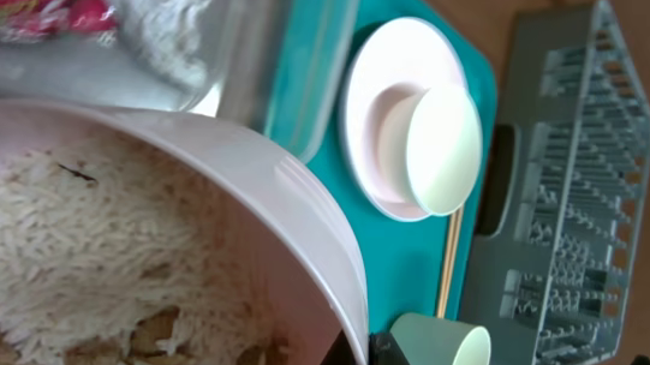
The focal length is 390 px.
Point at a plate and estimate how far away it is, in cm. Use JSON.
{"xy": [406, 61], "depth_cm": 36.7}
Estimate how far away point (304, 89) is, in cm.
28.0
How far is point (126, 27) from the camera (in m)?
0.195
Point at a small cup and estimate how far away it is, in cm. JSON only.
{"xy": [430, 135], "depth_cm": 34.1}
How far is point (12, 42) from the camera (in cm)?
17.4
